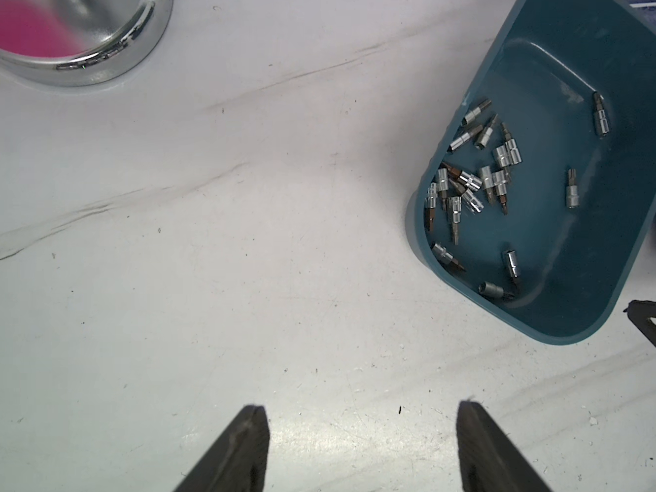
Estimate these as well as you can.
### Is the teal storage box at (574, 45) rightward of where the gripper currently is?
Yes

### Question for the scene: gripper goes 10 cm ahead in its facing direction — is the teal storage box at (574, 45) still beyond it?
Yes

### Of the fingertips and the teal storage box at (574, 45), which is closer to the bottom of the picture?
The fingertips

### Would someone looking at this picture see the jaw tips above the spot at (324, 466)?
Yes

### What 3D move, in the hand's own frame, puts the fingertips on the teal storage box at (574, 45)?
Right by 20.5 cm, up by 9.0 cm, forward by 27.2 cm

